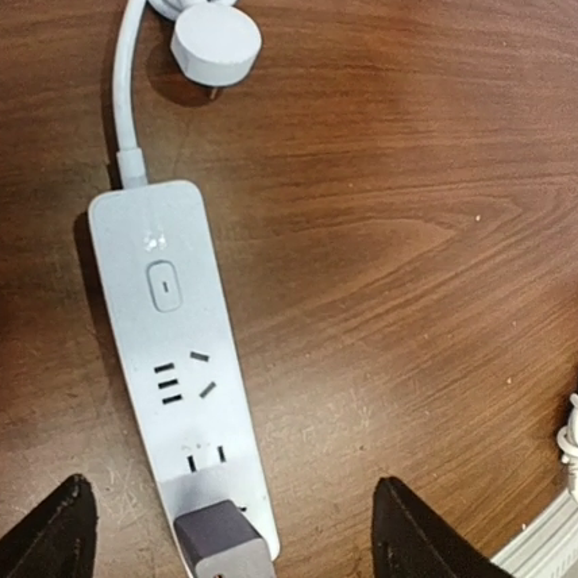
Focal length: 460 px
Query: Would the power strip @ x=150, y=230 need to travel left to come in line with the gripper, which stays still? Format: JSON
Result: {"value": false}
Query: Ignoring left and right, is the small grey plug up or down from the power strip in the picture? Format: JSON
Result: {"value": "down"}
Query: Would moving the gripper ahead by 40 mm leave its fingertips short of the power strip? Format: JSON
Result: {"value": true}
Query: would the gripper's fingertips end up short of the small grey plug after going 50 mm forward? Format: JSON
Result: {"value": false}
